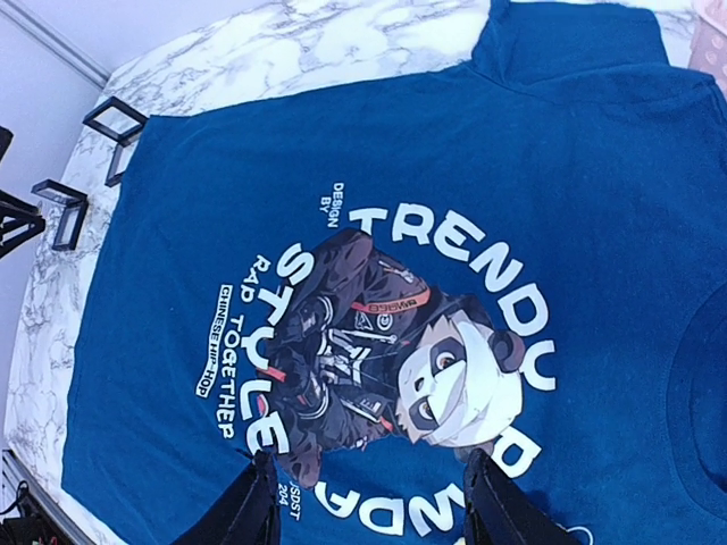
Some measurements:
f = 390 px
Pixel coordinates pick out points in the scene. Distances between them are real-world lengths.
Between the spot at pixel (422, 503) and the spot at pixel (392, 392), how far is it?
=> The distance is about 7.3 centimetres.
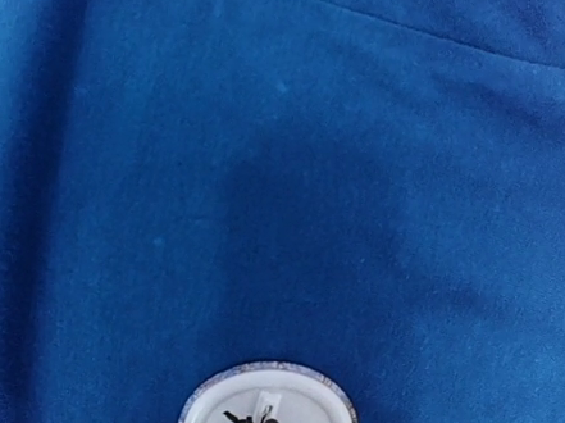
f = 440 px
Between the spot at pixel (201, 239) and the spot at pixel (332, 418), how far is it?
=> The distance is about 5.1 centimetres.
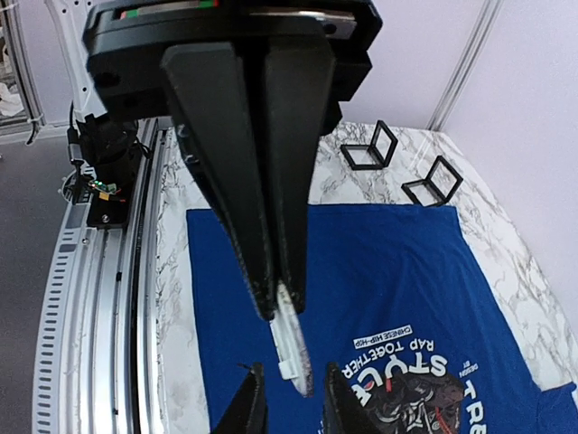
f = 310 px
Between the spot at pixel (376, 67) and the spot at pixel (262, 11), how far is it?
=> The distance is about 65.7 centimetres.
